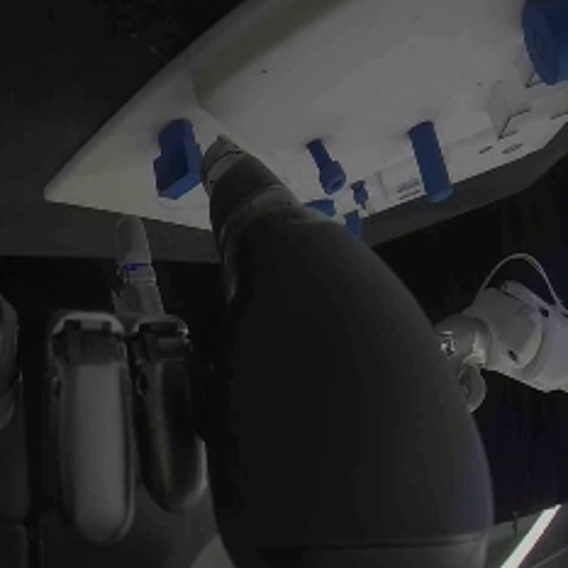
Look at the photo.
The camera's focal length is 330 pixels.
The surface at 149,213 is it farther from camera than the surface at 286,1?
A. No
B. Yes
Answer: B
The surface at 142,79 is it farther from camera than the surface at 284,125?
A. Yes
B. No
Answer: B
The surface at 49,45 is it farther from camera than the surface at 145,62?
A. Yes
B. No
Answer: B
Tell me if the surface at 401,10 is nearer to the camera than 0.049 metres.
A. No
B. Yes
Answer: A
Straight-line distance, the surface at 401,10 to the surface at 149,213?
A. 0.197 metres
B. 0.286 metres
C. 0.135 metres
Answer: A
